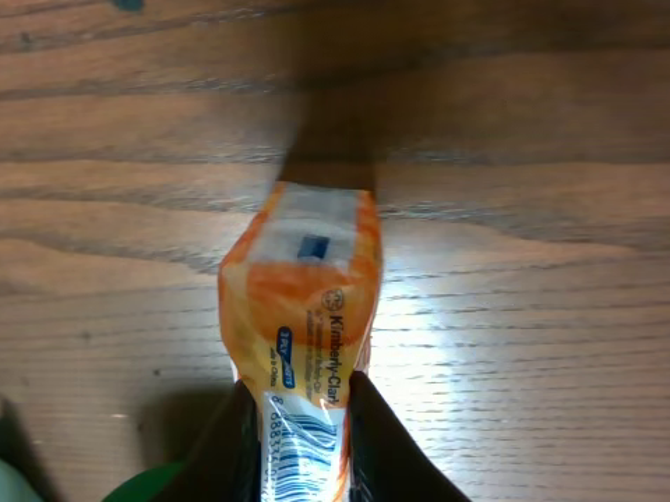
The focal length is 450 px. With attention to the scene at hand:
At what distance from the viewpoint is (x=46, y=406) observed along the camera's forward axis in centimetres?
16.2

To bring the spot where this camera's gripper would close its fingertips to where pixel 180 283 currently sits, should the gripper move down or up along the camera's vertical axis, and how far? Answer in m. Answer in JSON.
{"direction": "up", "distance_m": 0.024}

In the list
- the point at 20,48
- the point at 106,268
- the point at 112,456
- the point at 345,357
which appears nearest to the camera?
the point at 345,357

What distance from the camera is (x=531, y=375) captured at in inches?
5.40

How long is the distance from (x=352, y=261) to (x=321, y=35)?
0.056 meters

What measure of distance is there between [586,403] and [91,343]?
0.518 feet

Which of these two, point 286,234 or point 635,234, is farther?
point 635,234

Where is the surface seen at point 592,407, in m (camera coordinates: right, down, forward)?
(0.075, 0.046, 0.140)

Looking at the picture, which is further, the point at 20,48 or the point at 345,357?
the point at 20,48

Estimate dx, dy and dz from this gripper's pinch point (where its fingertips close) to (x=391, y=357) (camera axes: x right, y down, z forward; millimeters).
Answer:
(26, -2, 45)

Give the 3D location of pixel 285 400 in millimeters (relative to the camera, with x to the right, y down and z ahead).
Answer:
(-9, 28, 83)

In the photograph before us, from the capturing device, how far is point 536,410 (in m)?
0.142

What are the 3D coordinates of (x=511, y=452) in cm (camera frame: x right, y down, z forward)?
(5.6, 6.4, 14.9)

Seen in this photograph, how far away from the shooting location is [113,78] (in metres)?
0.113

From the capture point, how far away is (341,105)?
111 mm

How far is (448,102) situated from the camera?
0.109m

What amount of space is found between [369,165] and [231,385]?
0.086 m

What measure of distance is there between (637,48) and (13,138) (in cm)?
15.8

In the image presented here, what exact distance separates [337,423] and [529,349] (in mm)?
74

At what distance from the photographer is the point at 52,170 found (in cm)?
12.4

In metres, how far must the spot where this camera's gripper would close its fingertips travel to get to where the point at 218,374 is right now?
0.062

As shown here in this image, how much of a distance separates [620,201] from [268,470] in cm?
10.2

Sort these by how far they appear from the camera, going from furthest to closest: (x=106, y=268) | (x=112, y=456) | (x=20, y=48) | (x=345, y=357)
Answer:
(x=112, y=456) → (x=106, y=268) → (x=20, y=48) → (x=345, y=357)

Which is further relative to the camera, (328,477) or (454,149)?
(454,149)

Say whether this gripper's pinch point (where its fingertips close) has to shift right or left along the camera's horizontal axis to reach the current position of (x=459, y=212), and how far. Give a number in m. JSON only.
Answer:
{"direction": "right", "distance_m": 0.041}

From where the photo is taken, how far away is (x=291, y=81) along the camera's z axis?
11.0 cm

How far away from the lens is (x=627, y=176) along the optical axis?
11.3 cm
